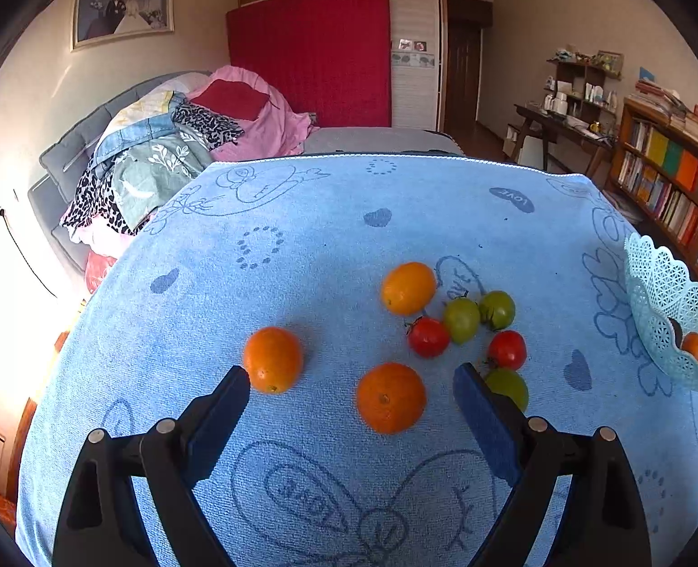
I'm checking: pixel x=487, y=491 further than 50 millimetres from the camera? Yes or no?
Yes
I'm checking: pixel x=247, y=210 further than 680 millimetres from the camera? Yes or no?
No
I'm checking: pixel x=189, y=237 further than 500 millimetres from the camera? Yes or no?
No
